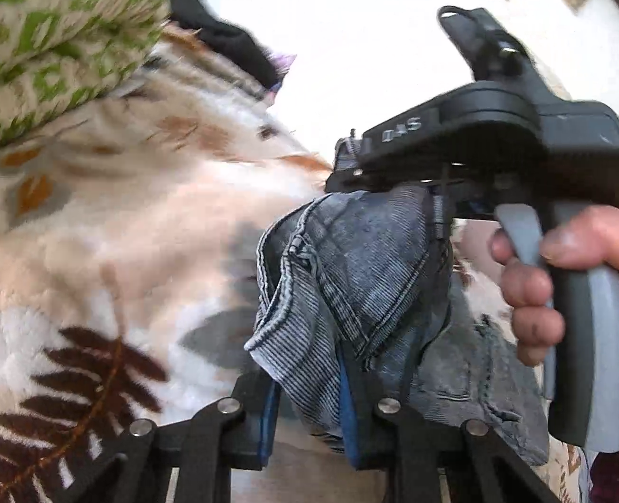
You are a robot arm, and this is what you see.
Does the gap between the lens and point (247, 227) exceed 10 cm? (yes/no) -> Yes
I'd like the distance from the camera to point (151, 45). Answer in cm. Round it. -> 28
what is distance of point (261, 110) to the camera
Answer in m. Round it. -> 0.43
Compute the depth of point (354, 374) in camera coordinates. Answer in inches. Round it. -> 4
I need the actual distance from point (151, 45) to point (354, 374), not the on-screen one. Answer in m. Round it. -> 0.44
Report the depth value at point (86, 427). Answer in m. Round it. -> 0.08
